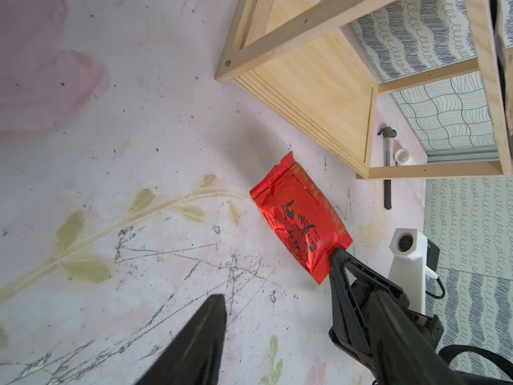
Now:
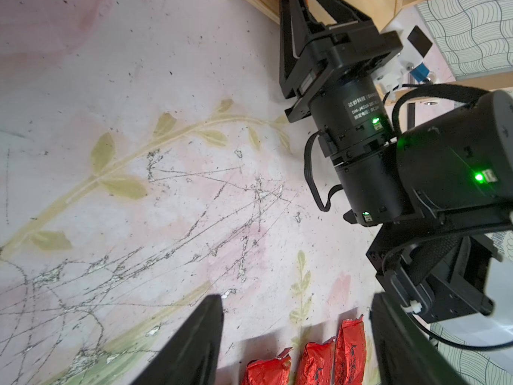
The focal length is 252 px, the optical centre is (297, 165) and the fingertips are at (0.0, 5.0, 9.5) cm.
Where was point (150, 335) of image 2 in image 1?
out of view
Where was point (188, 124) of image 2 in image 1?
[167, 199]
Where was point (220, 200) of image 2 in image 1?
[190, 280]
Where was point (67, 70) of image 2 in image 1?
[49, 147]
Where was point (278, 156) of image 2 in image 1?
[257, 230]
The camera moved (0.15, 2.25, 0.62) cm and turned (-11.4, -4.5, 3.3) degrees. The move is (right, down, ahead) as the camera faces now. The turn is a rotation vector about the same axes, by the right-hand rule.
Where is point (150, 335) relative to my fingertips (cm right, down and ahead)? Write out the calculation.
In image 1: out of view, so can't triangulate
Depth ≈ 20.0 cm
Right of the camera ≈ -11.6 cm
Down from the camera ≈ 12.7 cm
From the fingertips = (right, down, depth) − fingertips = (-11.6, 12.7, 20.0) − (0.0, 5.0, 9.5) = (-11.6, 7.7, 10.5) cm
Would the fingertips close on that exact spot? no
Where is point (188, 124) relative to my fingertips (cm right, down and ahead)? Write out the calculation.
In image 1: (167, 199)
Lens distortion: small, but non-square pixels can throw off triangulation
Depth ≈ 21.5 cm
Right of the camera ≈ -9.3 cm
Down from the camera ≈ -3.3 cm
From the fingertips = (right, down, depth) − fingertips = (-9.3, -3.3, 21.5) − (0.0, 5.0, 9.5) = (-9.3, -8.3, 12.0) cm
Would the fingertips close on that exact spot? no
